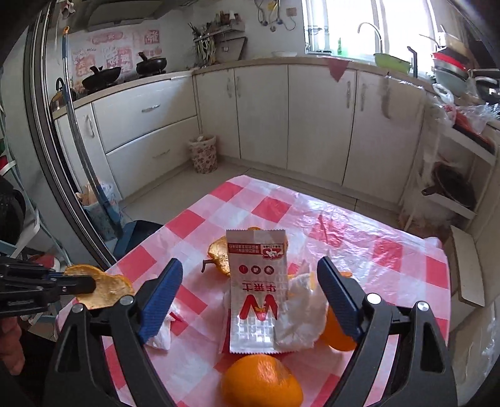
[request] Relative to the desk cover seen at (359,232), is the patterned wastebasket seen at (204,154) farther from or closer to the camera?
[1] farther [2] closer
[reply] [1] farther
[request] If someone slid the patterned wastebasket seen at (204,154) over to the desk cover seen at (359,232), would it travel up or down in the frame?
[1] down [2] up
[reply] [1] down
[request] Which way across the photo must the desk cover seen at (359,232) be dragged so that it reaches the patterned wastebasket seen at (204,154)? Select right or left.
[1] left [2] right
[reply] [1] left
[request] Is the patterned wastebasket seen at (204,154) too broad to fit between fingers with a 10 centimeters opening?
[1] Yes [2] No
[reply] [1] Yes
